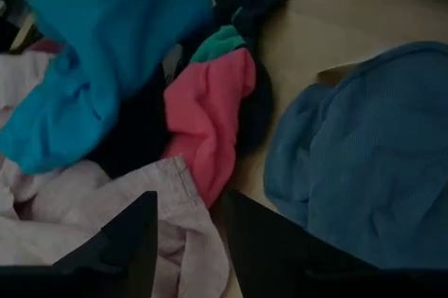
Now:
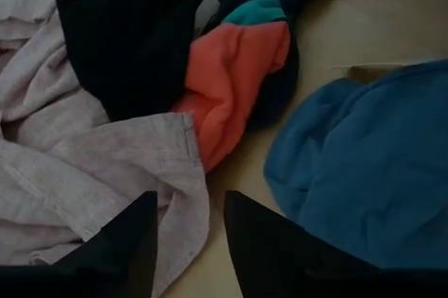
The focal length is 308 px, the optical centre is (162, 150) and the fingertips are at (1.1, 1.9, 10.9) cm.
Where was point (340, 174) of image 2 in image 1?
[332, 178]
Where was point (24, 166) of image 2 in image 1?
[41, 241]
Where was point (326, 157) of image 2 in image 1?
[316, 162]
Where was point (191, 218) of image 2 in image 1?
[209, 255]
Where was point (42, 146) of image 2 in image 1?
[55, 218]
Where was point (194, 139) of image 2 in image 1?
[189, 178]
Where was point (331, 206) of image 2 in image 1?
[334, 212]
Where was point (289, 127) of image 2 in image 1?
[276, 143]
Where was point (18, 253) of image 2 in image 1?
out of view
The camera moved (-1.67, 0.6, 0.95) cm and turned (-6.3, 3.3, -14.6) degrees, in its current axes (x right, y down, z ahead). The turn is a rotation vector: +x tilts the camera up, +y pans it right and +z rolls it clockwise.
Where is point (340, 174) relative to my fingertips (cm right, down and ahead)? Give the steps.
Same point in image 1: (332, 178)
Lens distortion: small
Without the rotation = (332, 178) rotated by (6.3, -3.3, 14.6) degrees = (300, 182)
Parallax in x = 300 − 340 = -40 px
Pixels from centre = 300 − 162 = 138 px
Depth = (focal length × move right − pixels from centre × move ahead) / parallax = (308 × (-1.67) − 138 × 0.95) / (-40) = (-514.36 − 131.1) / (-40) = -645.46 / (-40) = 16.1 cm
Right of the camera = (x − centre x) × depth / focal length = (340 − 162) × 16.1 / 308 = 9.3 cm
Down from the camera = (y − centre y) × depth / focal length = (174 − 150) × 16.1 / 308 = 1.3 cm
Offset = (right, down, depth) − fingertips = (9.3, 1.3, 16.1) − (1.1, 1.9, 10.9) = (8.2, -0.6, 5.2) cm
Would closing now pinch that exact spot? no
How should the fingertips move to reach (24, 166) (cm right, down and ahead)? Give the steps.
Same point in image 1: (41, 241)
Lens distortion: small
Without the rotation = (41, 241) rotated by (6.3, -3.3, 14.6) degrees = (8, 172)
Parallax in x = 8 − 24 = -16 px
Pixels from centre = 8 − 162 = -154 px
Depth = (focal length × move right − pixels from centre × move ahead) / parallax = (308 × (-1.67) − (-154) × 0.95) / (-16) = (-514.36 − (-146.3)) / (-16) = -368.06 / (-16) = 23.0 cm
Right of the camera = (x − centre x) × depth / focal length = (24 − 162) × 23.0 / 308 = -10.3 cm
Down from the camera = (y − centre y) × depth / focal length = (166 − 150) × 23.0 / 308 = 1.2 cm
Offset = (right, down, depth) − fingertips = (-10.3, 1.2, 23.0) − (1.1, 1.9, 10.9) = (-11.4, -0.7, 12.1) cm
Would closing now pinch that exact spot? no
